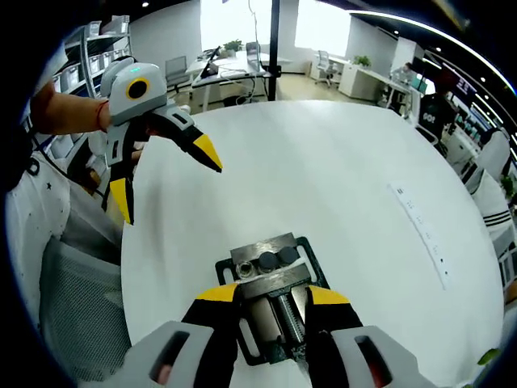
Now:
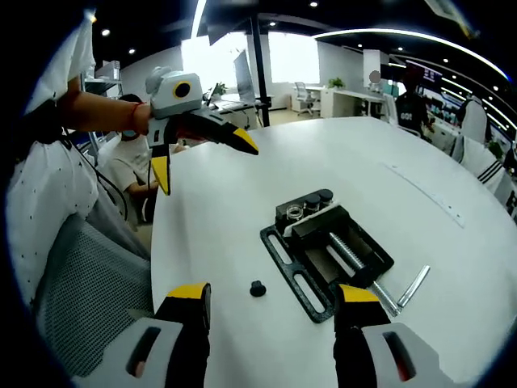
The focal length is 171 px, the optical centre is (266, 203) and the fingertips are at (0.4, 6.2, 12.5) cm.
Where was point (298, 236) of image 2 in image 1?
[243, 296]
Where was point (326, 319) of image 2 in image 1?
[263, 362]
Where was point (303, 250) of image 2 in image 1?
[248, 306]
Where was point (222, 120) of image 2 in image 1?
[186, 122]
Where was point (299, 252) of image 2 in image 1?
[244, 305]
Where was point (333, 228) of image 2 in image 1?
[285, 292]
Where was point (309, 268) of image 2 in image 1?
[252, 321]
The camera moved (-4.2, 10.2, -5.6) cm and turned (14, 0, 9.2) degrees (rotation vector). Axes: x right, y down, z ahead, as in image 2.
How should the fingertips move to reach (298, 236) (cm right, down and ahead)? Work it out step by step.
In image 1: (243, 296)
Lens distortion: too large to triangulate
Depth by eye ≈ 19.0 cm
Right of the camera = (x - centre x) × depth / focal length = (298 - 266) × 19.0 / 171 = 3.6 cm
Down from the camera = (y - centre y) × depth / focal length = (236 - 203) × 19.0 / 171 = 3.7 cm
From the fingertips = (right, down, depth) - fingertips = (3.6, 3.7, 19.0) - (0.4, 6.2, 12.5) = (3.2, -2.5, 6.5) cm
Between the fingers? no
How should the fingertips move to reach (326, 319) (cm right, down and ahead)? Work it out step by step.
In image 1: (263, 362)
Lens distortion: too large to triangulate
Depth by eye ≈ 14.3 cm
Right of the camera ≈ 6.3 cm
Down from the camera ≈ 12.2 cm
From the fingertips = (right, down, depth) - fingertips = (6.3, 12.2, 14.3) - (0.4, 6.2, 12.5) = (5.9, 6.0, 1.8) cm
Between the fingers? no
